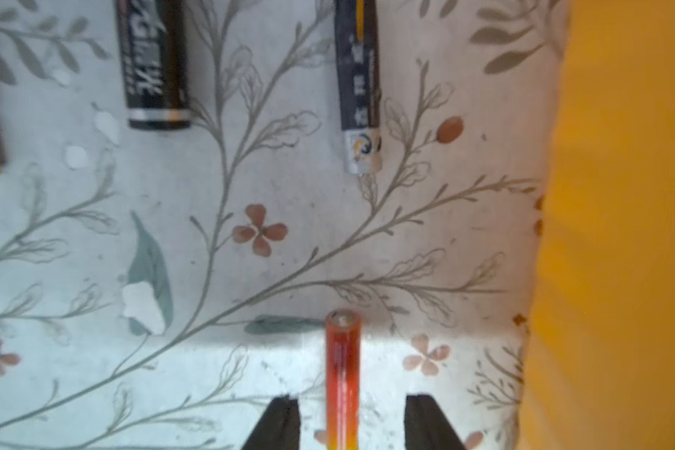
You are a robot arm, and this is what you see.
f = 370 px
From the end effector fingertips to the thin orange battery at x=341, y=385 it is 14mm.
